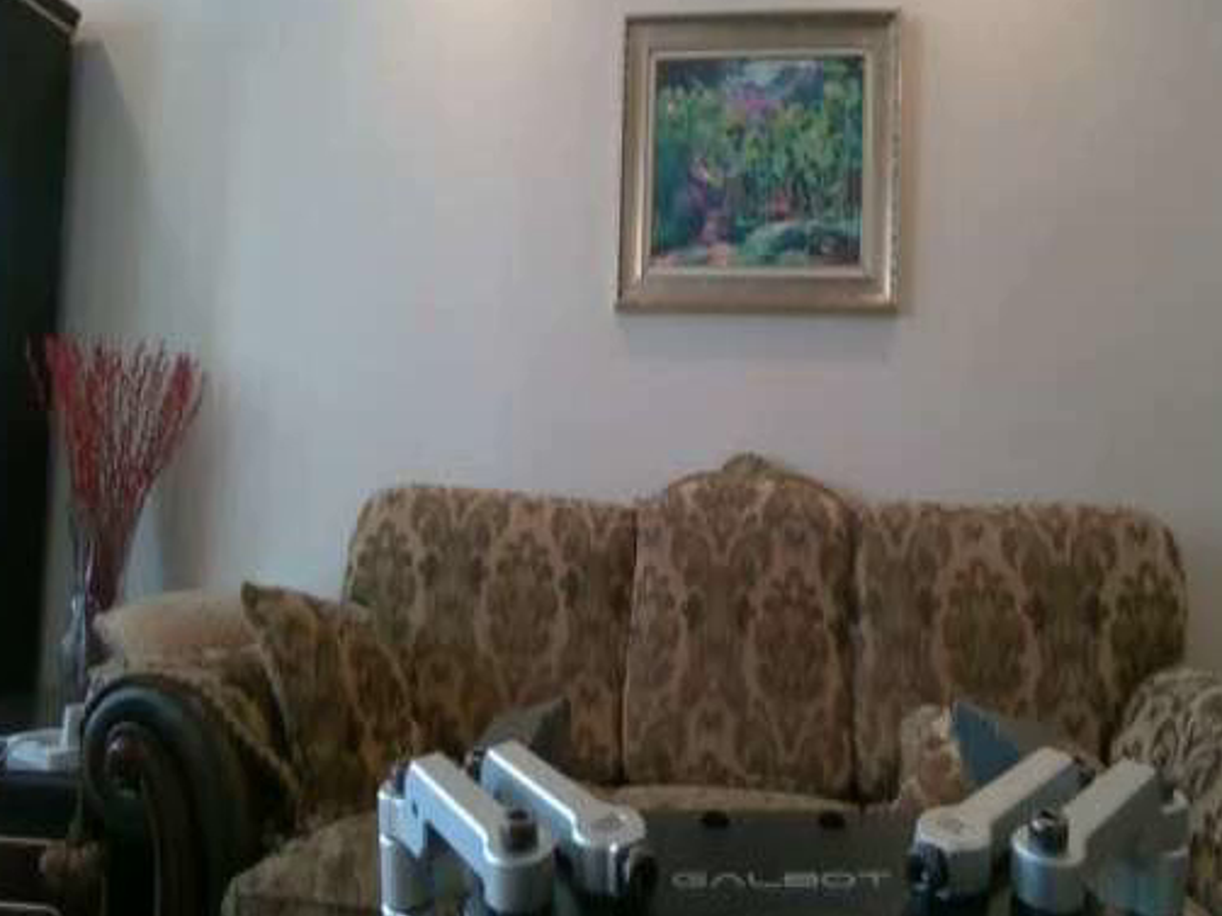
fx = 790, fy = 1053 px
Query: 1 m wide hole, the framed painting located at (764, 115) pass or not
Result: Yes
